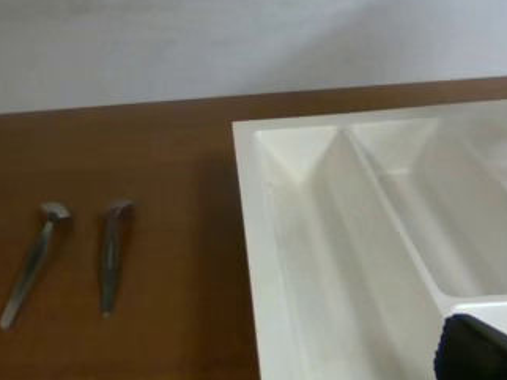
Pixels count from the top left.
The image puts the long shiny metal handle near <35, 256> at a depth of 38.3 cm.
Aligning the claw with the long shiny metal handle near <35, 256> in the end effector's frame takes 12.3 cm left and 15.8 cm down.
